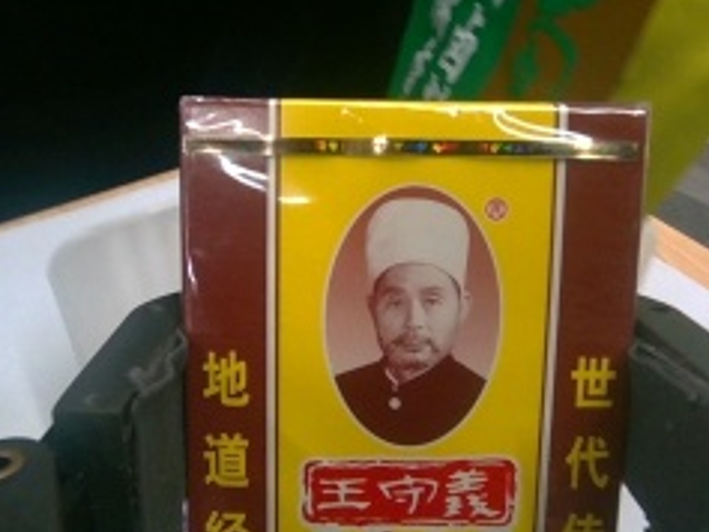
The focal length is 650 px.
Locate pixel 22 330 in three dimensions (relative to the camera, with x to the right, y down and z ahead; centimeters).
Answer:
(-18.7, 3.6, 35.9)

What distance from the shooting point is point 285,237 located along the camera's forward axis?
8.2cm

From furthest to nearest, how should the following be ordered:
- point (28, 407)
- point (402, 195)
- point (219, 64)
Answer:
1. point (219, 64)
2. point (28, 407)
3. point (402, 195)

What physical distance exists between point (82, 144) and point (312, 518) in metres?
1.306

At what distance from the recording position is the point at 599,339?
85mm

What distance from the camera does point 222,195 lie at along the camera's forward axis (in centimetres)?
8.2

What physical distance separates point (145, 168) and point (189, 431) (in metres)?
1.370

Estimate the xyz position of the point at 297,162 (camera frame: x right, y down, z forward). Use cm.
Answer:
(-0.7, -1.3, 8.2)

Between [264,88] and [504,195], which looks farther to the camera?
[264,88]

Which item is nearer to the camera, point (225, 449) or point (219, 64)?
point (225, 449)

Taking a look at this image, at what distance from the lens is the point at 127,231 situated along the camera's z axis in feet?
0.934

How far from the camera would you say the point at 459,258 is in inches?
3.29

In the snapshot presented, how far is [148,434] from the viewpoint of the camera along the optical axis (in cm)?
7.1

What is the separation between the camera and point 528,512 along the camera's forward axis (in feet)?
0.283

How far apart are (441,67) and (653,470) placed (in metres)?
0.192

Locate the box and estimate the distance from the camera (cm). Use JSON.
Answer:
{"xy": [411, 390], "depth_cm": 8.5}

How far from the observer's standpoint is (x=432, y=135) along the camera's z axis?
82 millimetres
